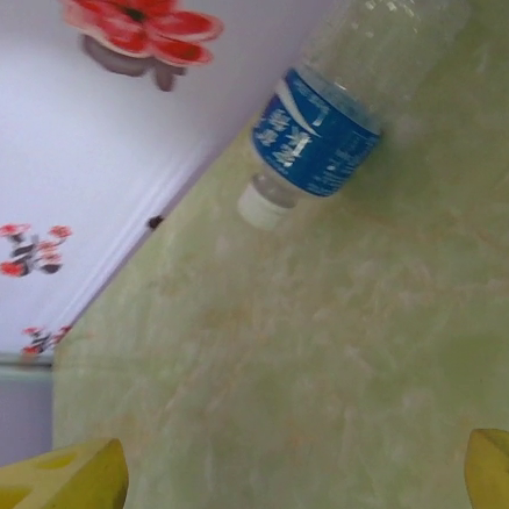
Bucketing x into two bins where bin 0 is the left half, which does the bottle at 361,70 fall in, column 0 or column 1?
Column 1
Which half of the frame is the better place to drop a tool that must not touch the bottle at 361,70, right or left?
Left
